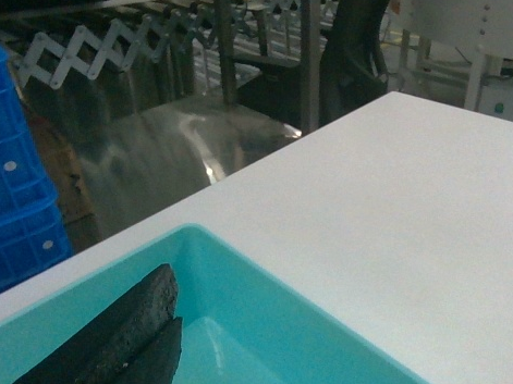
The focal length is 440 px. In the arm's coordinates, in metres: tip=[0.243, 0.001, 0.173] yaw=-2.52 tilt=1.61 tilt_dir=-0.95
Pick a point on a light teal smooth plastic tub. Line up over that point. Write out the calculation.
Light teal smooth plastic tub: pixel (235, 357)
Where the gripper would land: below the picture
Offset right in the picture ≈ -0.079 m
Offset up in the picture ≈ 0.168 m
Picture right, in the arm's axes = (cos(yaw), sin(yaw)) = (cos(-2.52), sin(-2.52)) = (-0.813, -0.582)
Picture up, in the arm's axes = (-sin(yaw), cos(yaw)) = (0.582, -0.813)
Move = offset right × picture right + offset up × picture up = -0.079 × (-0.813, -0.582) + 0.168 × (0.582, -0.813) = (0.162, -0.091) m
New position = tip + move = (0.243, 0.001) + (0.162, -0.091) = (0.405, -0.090) m
Length of the move = √(0.162² + (-0.091)²) = 0.186 m
Lined up already (within 0.02 m)? 0.186 ≥ 0.02, so no
